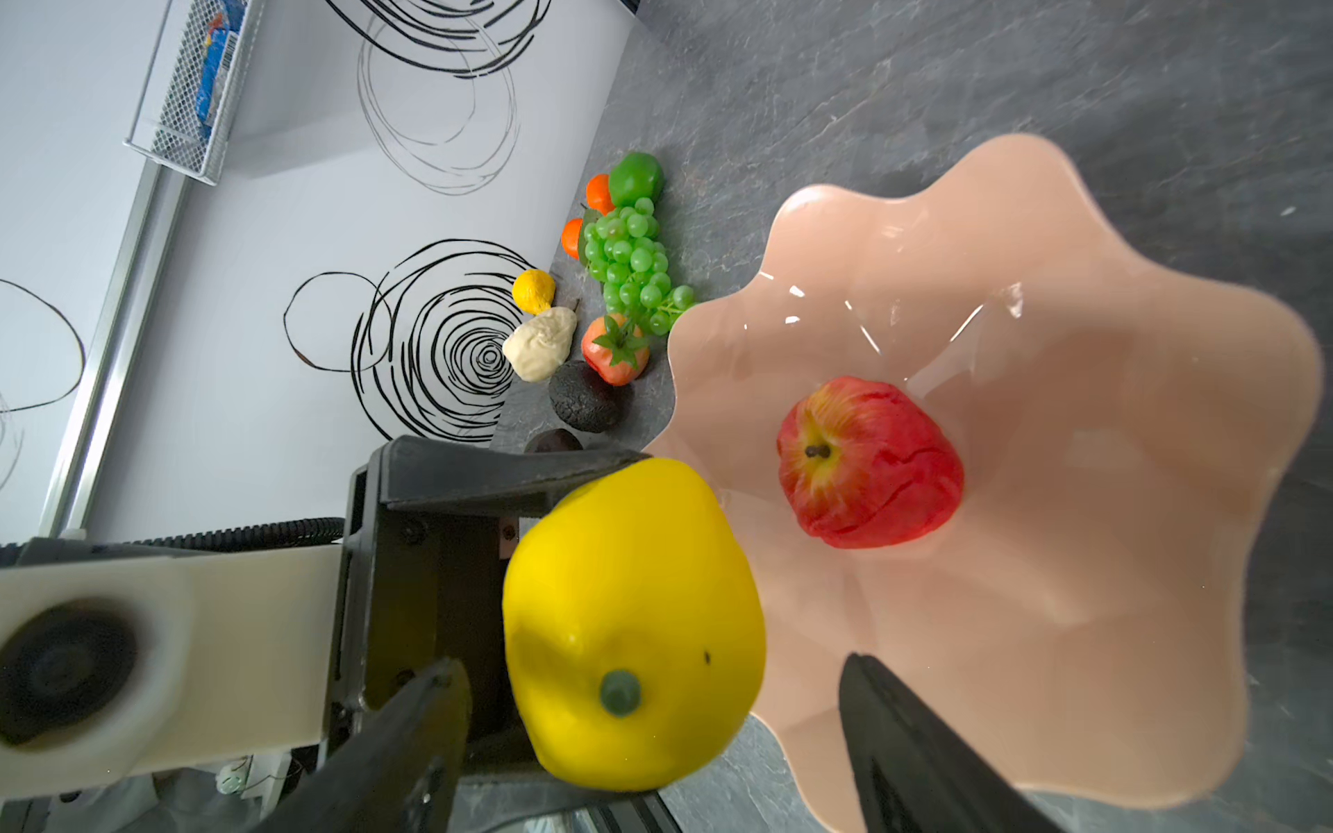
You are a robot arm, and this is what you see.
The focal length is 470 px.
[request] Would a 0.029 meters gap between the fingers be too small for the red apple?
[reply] yes
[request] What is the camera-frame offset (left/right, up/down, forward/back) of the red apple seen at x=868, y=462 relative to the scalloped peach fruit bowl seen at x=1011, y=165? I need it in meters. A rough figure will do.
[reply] left 0.05; down 0.10; forward 0.01
